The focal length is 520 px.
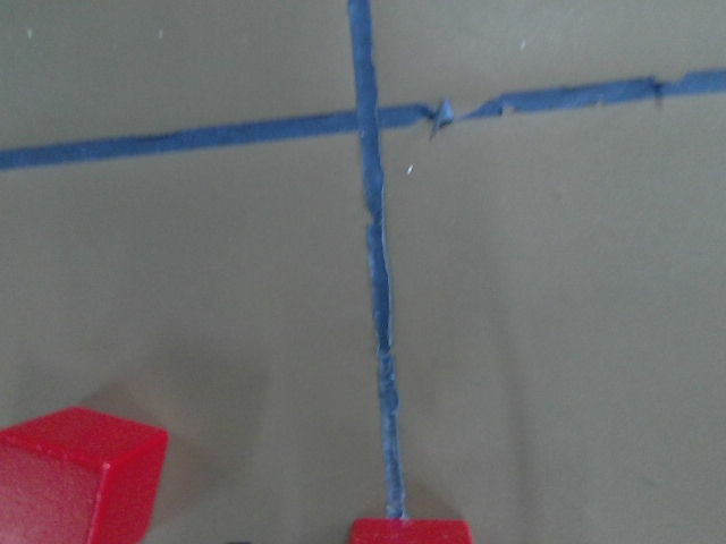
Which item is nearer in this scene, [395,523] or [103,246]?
[395,523]

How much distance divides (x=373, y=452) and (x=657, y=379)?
12.7cm

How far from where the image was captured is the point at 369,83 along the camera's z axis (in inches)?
9.48

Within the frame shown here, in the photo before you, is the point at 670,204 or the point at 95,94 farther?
the point at 95,94

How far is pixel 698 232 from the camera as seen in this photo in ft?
0.74

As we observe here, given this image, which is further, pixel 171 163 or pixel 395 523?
pixel 171 163

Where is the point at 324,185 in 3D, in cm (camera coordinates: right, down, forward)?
(-1.8, -3.9, 24.1)

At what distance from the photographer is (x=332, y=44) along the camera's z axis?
9.56 inches

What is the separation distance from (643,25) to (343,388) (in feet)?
0.69

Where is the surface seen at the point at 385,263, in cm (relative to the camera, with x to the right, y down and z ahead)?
(0.9, -0.3, 23.6)

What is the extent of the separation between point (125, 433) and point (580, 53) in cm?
26.0

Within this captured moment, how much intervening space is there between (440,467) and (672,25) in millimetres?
221

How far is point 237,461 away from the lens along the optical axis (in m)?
0.24

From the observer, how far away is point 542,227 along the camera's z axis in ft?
0.76

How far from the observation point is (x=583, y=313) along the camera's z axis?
22.9cm

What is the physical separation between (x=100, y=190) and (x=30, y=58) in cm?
7.6

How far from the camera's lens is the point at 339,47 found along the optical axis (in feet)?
0.80

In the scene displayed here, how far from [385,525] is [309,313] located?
0.319 ft

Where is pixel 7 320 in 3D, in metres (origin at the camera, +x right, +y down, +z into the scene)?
(-0.171, 0.024, 0.250)

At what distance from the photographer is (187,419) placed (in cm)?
24.1

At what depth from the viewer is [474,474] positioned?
0.23 meters
